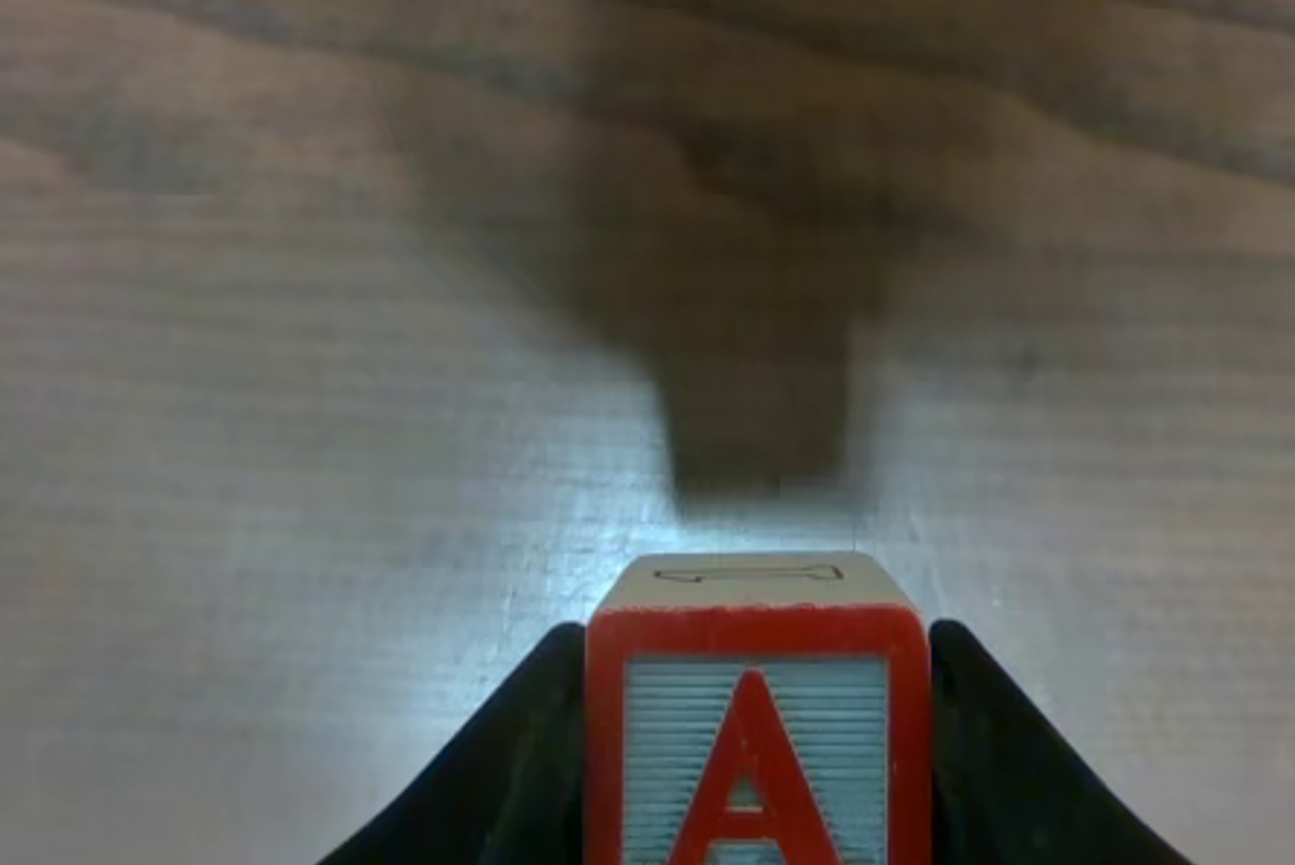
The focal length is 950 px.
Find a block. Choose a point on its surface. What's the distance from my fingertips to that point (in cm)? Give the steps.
Where the fingertips would meet: at (730, 682), depth ~ 9.5 cm
Block: at (755, 650), depth ~ 8.0 cm
Forward = object depth - fingertip depth = 8.0 - 9.5 = -1.5 cm
Right of the fingertips ~ 0.2 cm
Down from the fingertips ~ -0.8 cm
Straight-line distance = sqrt(forward**2 + right**2 + down**2) = sqrt((-1.5)**2 + 0.2**2 + (-0.8)**2) = 1.7 cm
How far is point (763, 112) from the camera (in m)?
0.121
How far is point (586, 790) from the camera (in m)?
0.079
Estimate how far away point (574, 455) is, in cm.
13.2
